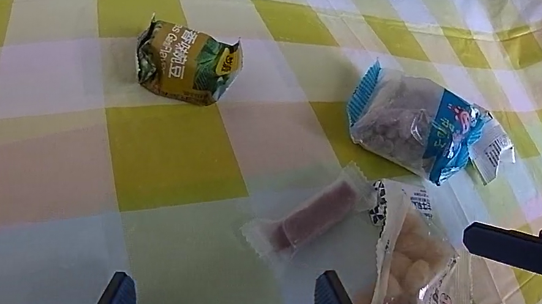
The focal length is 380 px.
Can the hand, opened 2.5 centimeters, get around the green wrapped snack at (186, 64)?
no
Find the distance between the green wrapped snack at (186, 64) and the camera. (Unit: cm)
around 17.1 centimeters
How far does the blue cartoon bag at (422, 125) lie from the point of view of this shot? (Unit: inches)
around 6.9 inches
